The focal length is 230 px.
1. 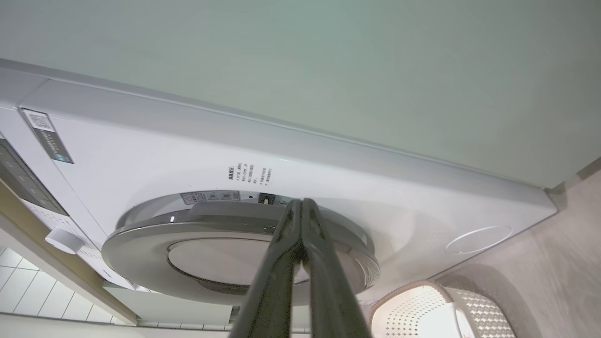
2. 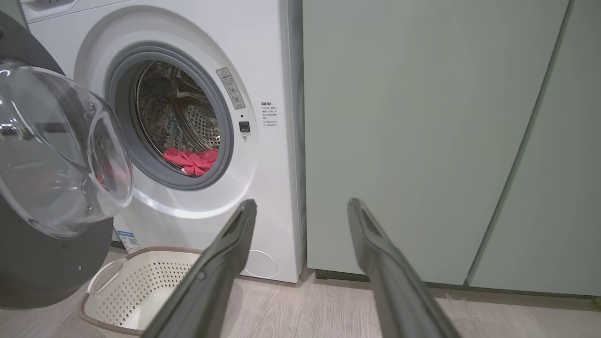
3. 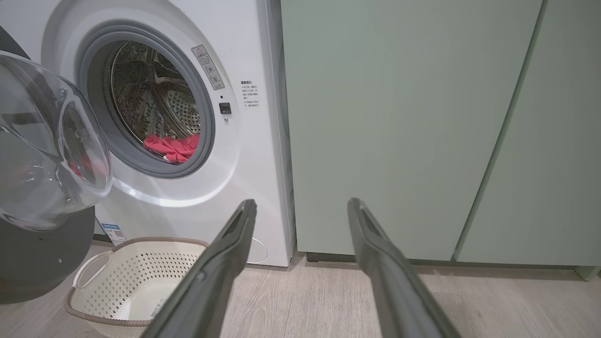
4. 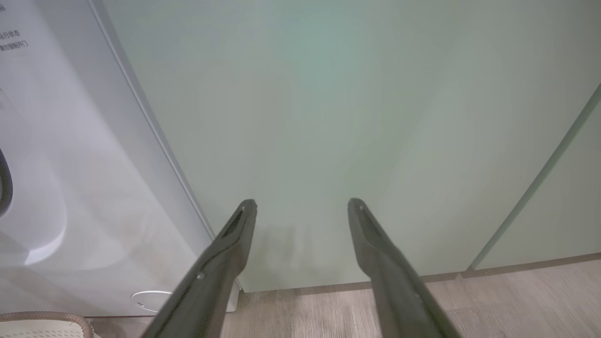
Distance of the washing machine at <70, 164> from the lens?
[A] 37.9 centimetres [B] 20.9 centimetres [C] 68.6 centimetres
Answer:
[B] 20.9 centimetres
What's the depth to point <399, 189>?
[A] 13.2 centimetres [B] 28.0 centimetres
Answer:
[B] 28.0 centimetres
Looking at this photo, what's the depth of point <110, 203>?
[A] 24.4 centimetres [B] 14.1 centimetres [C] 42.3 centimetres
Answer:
[A] 24.4 centimetres
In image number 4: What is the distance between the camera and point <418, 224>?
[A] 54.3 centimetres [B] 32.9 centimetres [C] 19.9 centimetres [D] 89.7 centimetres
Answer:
[B] 32.9 centimetres
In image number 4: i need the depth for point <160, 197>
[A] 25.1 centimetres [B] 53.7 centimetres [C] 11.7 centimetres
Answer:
[A] 25.1 centimetres
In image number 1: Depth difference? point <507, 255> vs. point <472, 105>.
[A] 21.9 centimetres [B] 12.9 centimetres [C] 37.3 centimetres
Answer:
[A] 21.9 centimetres
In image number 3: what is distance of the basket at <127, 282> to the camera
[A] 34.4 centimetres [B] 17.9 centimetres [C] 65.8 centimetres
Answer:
[C] 65.8 centimetres
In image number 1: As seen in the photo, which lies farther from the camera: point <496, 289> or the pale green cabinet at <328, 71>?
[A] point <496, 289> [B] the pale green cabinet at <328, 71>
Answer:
[A] point <496, 289>
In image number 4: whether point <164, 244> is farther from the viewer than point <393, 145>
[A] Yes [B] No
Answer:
[A] Yes
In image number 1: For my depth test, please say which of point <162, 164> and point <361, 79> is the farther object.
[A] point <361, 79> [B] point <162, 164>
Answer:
[B] point <162, 164>
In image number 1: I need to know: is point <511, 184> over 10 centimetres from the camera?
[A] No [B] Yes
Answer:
[B] Yes
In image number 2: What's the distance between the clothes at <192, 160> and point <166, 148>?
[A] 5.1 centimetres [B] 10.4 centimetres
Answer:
[B] 10.4 centimetres
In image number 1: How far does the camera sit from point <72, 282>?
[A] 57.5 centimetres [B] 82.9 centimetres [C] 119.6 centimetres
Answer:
[A] 57.5 centimetres
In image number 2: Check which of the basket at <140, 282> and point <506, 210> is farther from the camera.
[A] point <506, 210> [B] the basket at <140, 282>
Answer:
[B] the basket at <140, 282>
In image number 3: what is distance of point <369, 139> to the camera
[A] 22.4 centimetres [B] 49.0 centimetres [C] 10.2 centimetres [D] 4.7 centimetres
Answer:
[B] 49.0 centimetres
